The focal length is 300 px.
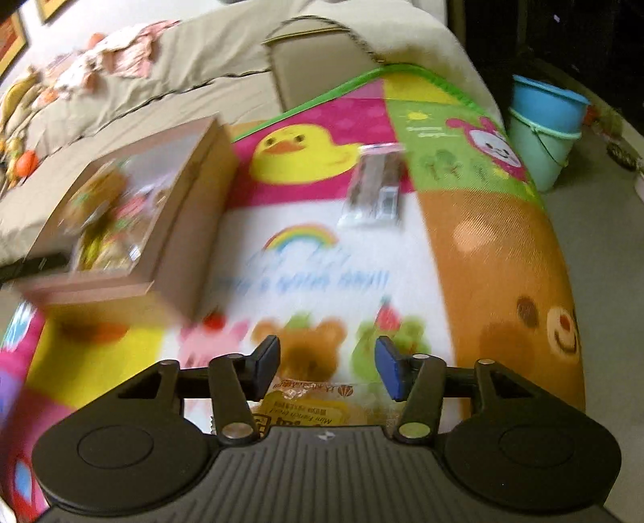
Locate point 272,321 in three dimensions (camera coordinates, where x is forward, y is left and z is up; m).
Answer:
(0.182, 0.033, -0.031)

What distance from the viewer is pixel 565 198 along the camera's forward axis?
87.9 centimetres

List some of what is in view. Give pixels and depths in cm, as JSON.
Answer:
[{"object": "bread packet", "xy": [318, 406], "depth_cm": 14.7}]

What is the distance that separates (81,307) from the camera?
172mm

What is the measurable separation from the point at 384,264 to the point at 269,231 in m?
0.09

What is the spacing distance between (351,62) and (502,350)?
348mm

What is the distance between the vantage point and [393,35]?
26.3cm

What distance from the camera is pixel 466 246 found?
19.0 centimetres

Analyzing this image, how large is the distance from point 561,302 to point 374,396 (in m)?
0.15

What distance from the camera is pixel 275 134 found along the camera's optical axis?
0.32 meters

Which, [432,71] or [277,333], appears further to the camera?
[432,71]

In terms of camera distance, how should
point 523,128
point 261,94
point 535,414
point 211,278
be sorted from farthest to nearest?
point 523,128, point 261,94, point 211,278, point 535,414

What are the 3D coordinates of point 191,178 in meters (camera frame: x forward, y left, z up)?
(0.198, 0.099, 0.068)

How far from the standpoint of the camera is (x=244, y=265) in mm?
211

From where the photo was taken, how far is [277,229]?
0.748ft

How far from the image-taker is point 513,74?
65.2 centimetres

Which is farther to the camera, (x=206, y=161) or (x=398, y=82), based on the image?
(x=398, y=82)
